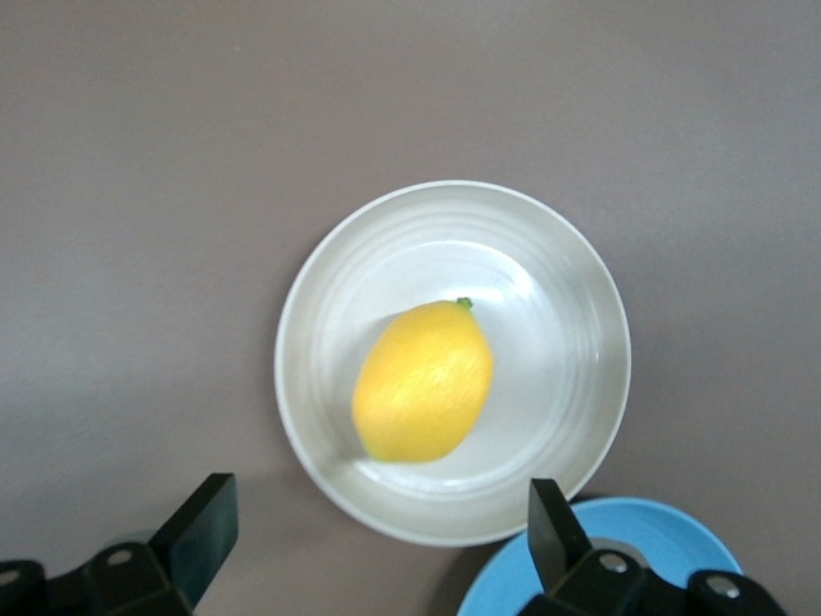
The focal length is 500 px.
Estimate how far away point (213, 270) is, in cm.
27.0
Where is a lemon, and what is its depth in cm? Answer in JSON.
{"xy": [423, 380], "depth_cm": 22.2}
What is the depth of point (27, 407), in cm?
25.4
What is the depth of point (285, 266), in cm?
27.6
